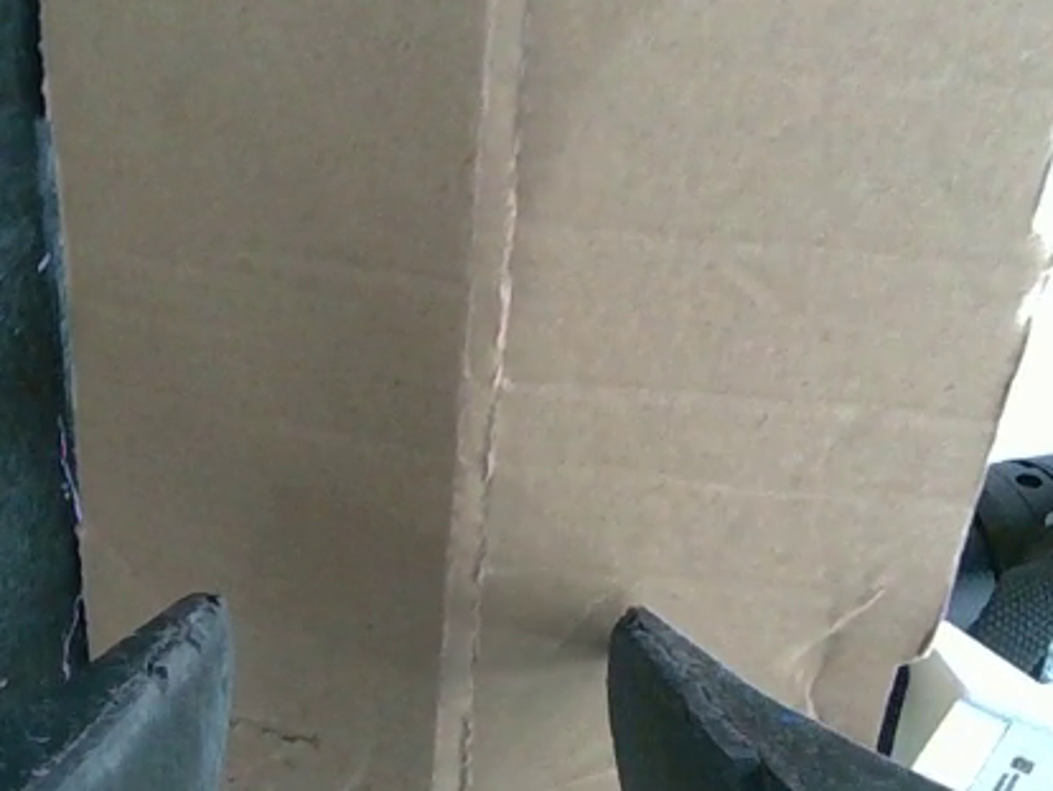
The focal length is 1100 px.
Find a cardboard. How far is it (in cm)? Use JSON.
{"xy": [553, 151], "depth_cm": 12.2}
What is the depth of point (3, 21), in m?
0.14
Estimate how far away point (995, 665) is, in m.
0.20
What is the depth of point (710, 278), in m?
0.13
